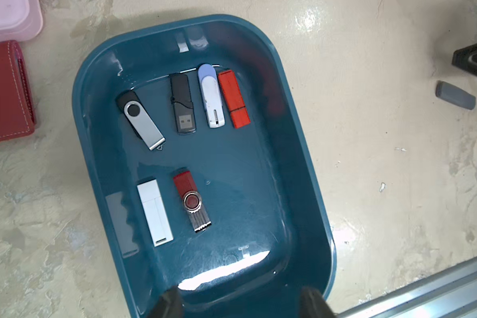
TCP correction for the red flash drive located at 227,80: left 0.7in and up 0.9in
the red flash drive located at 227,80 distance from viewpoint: 10.7in
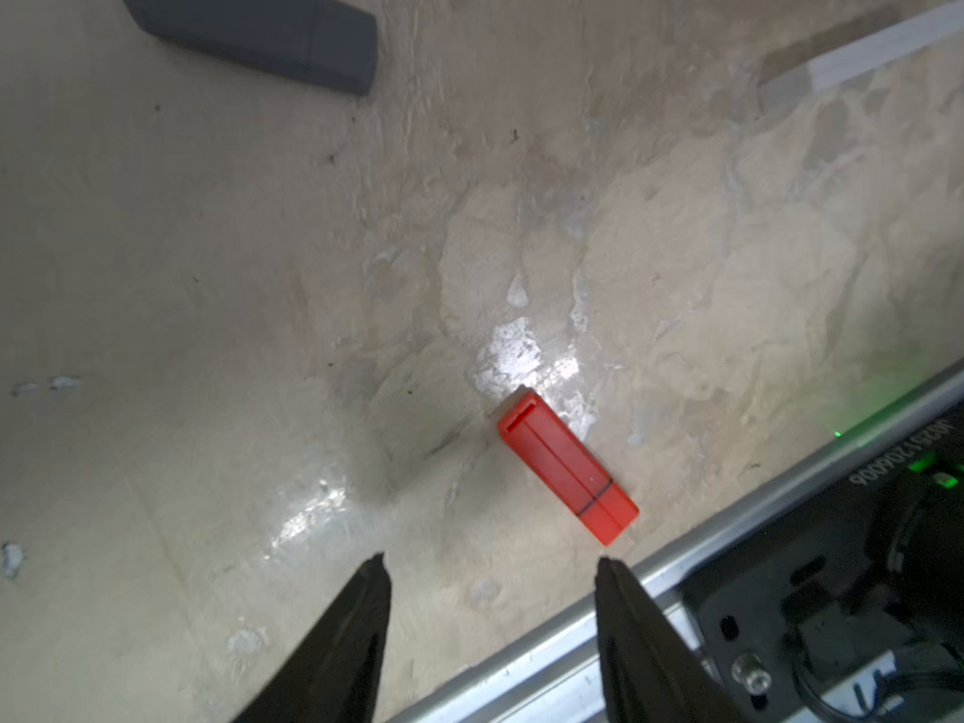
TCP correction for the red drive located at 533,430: right 0.4in and up 0.4in
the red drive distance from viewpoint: 5.0in
